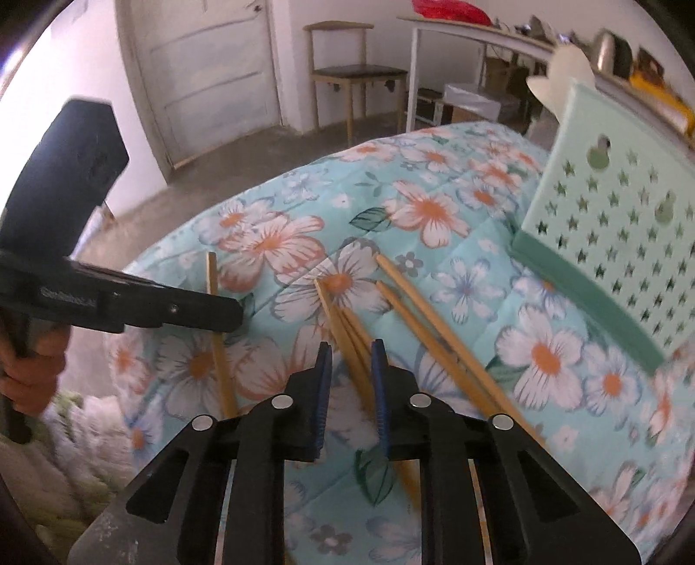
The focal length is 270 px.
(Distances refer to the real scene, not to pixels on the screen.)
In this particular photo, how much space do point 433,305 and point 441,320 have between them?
0.01 meters

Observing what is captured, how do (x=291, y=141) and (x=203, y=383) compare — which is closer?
(x=203, y=383)

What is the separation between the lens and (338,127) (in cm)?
139.6

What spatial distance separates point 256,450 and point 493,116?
1.24 metres

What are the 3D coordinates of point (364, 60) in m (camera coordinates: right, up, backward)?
(0.055, 1.297, -1.130)

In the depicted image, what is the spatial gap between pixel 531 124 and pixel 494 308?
1191 millimetres

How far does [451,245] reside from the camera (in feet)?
0.54

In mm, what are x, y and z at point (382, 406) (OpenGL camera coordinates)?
(9, -37, -77)

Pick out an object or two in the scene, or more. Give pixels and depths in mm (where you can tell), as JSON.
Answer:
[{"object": "holder", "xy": [617, 226]}, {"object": "lone chopstick", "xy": [220, 343], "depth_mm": 119}]

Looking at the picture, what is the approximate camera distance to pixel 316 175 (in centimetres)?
21.0

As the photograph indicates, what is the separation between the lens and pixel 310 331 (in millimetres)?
126

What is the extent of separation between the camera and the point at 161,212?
3.278 feet

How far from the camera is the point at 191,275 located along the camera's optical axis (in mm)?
146

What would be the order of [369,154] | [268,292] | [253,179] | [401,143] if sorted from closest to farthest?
[268,292], [369,154], [401,143], [253,179]

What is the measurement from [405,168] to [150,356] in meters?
0.23

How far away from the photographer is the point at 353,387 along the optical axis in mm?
110

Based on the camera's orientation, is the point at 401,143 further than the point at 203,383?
Yes

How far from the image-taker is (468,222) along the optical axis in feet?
0.59
